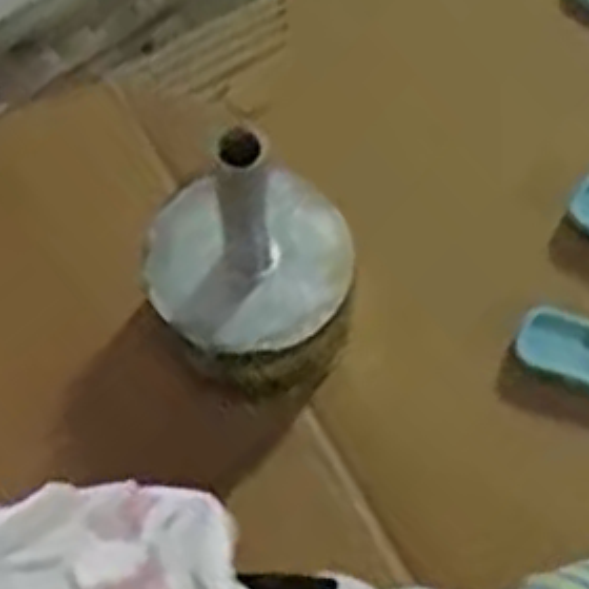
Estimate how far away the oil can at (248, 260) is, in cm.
41.0
